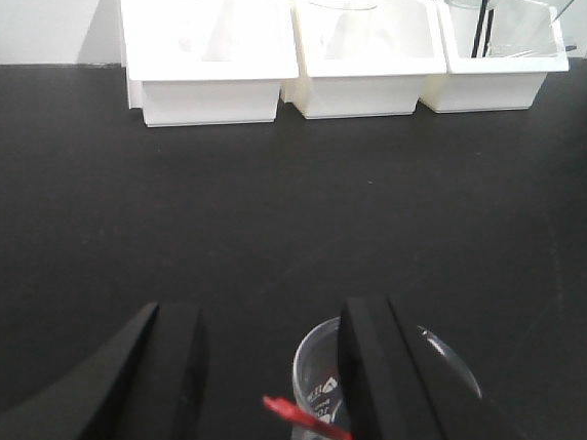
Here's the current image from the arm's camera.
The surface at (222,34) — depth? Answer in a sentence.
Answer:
The depth of the surface at (222,34) is 61.4 cm.
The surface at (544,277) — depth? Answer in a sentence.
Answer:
The depth of the surface at (544,277) is 34.0 cm.
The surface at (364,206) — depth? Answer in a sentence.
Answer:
The depth of the surface at (364,206) is 39.4 cm.
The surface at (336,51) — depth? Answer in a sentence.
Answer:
The depth of the surface at (336,51) is 54.5 cm.
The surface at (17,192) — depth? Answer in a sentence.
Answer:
The depth of the surface at (17,192) is 36.3 cm.
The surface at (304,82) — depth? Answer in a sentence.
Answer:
The depth of the surface at (304,82) is 50.6 cm.
